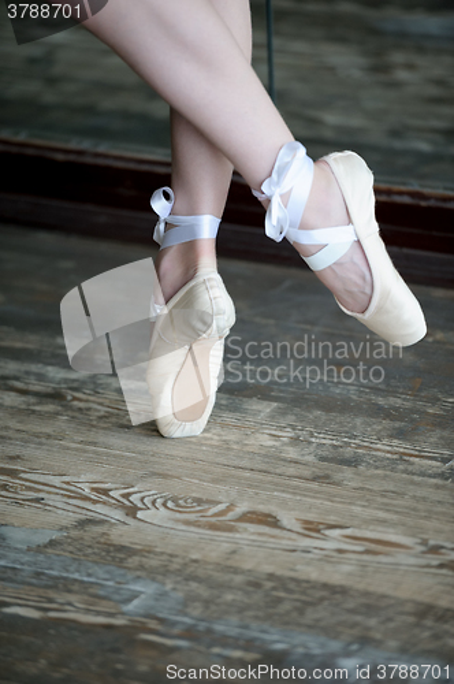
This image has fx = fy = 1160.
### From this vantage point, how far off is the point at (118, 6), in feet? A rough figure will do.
4 ft.

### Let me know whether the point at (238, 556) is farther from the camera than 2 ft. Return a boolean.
True

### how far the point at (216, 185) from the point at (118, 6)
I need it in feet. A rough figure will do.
1 ft.

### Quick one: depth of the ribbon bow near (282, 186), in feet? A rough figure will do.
4 ft.

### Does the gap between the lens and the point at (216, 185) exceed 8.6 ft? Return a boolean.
False

